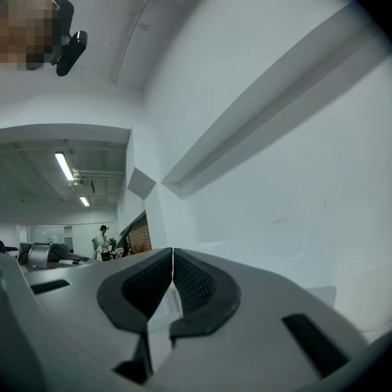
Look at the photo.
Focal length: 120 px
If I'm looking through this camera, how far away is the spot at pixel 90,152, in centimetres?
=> 195.2 cm
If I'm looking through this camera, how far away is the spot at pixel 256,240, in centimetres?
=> 49.0 cm
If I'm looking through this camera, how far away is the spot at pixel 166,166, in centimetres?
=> 75.6 cm
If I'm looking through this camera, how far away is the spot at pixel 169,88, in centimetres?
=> 70.1 cm
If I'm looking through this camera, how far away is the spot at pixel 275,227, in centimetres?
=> 43.1 cm
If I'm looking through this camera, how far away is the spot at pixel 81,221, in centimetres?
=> 352.0 cm
